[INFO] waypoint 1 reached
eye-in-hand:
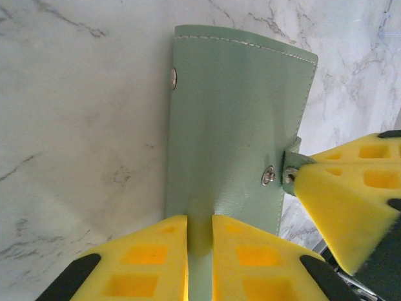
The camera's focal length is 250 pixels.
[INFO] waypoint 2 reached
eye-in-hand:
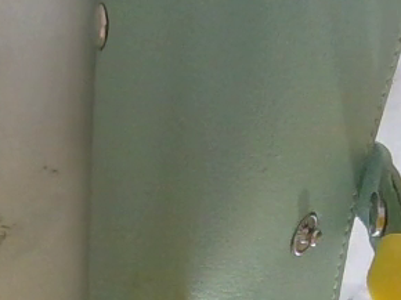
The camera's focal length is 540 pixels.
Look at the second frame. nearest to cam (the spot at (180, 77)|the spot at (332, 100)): spot at (180, 77)
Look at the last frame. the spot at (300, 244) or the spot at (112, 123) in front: spot at (112, 123)
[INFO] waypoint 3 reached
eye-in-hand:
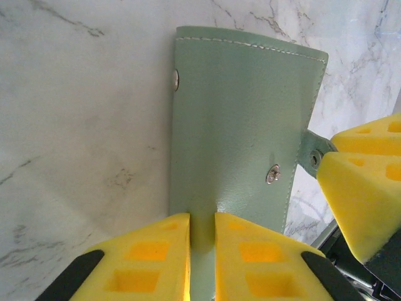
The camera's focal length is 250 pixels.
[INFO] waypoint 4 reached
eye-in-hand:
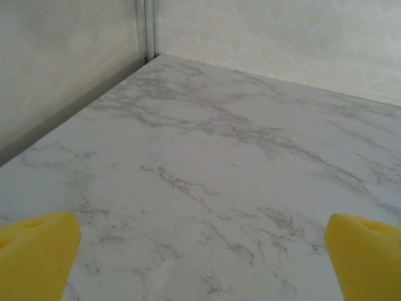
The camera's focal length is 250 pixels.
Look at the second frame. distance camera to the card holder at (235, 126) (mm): 90
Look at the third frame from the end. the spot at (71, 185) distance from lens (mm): 93
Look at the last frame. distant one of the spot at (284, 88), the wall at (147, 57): wall at (147, 57)
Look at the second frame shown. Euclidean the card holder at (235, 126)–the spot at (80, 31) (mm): 29
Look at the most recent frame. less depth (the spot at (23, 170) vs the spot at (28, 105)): spot at (23, 170)
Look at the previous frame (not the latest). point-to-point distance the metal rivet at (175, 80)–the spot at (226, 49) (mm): 19
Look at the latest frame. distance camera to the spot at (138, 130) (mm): 341
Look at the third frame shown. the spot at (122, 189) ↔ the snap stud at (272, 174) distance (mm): 62
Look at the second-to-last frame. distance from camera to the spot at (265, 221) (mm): 119
